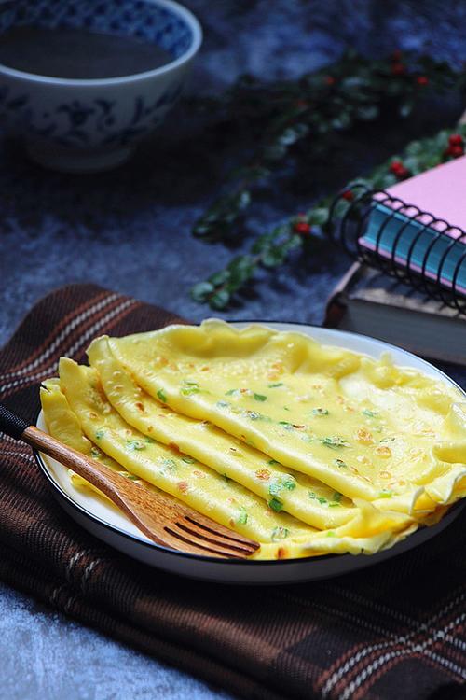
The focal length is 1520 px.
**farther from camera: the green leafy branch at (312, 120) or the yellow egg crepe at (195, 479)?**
green leafy branch

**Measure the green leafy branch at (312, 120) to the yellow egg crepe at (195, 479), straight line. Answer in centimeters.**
41.1

